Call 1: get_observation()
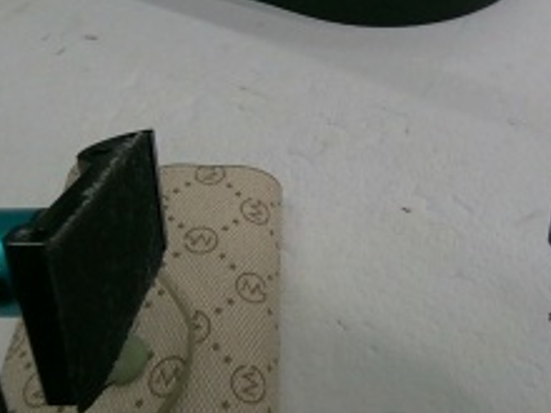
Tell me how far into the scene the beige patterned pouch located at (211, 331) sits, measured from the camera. 12.1 centimeters
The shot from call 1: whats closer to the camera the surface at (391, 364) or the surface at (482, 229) The surface at (391, 364)
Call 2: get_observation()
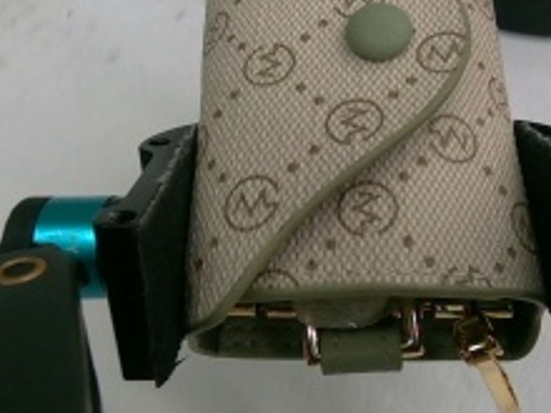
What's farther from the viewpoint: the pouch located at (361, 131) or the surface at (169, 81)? The surface at (169, 81)
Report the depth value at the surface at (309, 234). 8.9 centimeters
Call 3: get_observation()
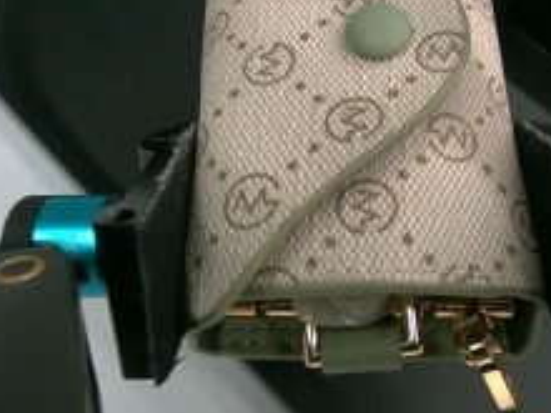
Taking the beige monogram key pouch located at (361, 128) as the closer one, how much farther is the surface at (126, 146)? 8.4 centimeters
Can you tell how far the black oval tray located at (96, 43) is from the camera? 19.2 centimeters
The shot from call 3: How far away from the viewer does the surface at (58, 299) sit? 6.9 centimeters
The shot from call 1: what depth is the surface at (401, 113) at 19.3 centimeters
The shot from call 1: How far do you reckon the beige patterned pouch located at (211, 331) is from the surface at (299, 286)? 3.7 centimeters
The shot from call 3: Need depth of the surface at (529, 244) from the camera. 9.1 centimeters
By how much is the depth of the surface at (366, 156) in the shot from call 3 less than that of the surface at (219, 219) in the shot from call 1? 5.3 centimeters
